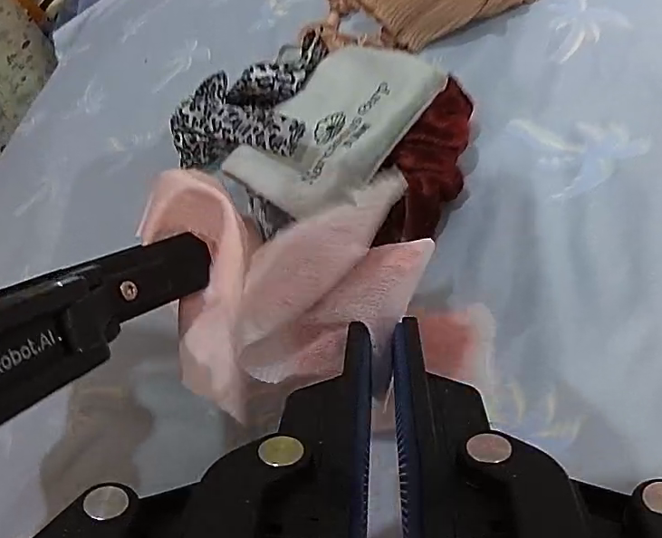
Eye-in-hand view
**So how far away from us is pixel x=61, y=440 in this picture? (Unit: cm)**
It's about 22.9 cm away.

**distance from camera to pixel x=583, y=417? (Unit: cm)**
Looks like 15.2 cm.

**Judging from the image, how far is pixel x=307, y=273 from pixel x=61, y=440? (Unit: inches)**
6.6 in

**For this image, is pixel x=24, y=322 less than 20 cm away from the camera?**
Yes

